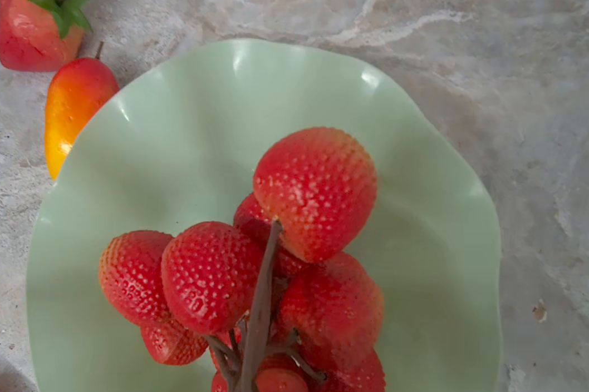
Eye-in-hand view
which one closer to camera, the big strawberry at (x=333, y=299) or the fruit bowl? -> The big strawberry.
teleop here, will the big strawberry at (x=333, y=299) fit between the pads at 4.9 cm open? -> Yes.
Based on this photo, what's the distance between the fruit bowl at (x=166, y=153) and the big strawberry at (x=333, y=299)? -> 15.1 cm.
